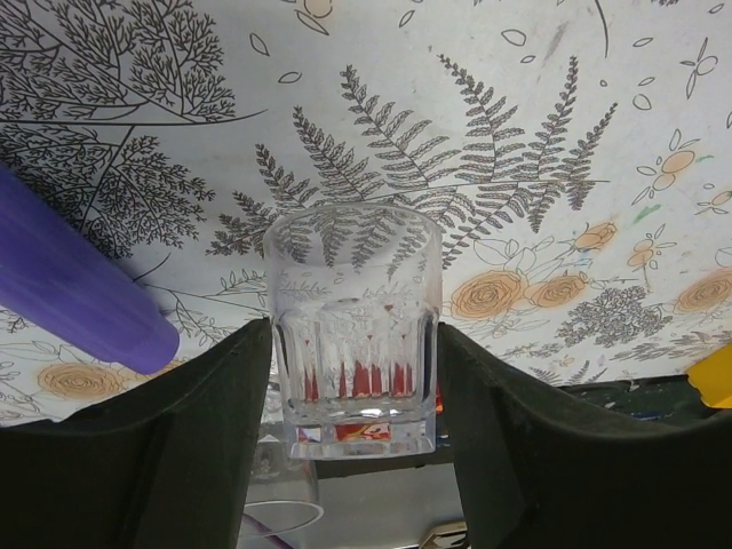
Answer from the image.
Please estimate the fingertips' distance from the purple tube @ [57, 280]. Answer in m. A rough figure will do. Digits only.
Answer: 0.09
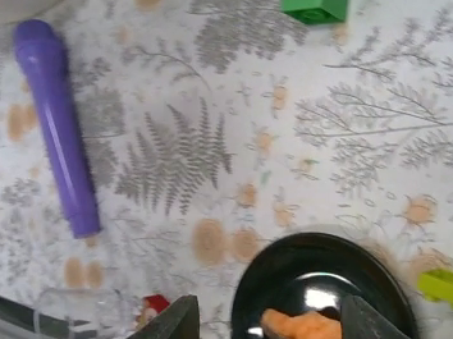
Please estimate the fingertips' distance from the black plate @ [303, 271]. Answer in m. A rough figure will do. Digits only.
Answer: 0.20
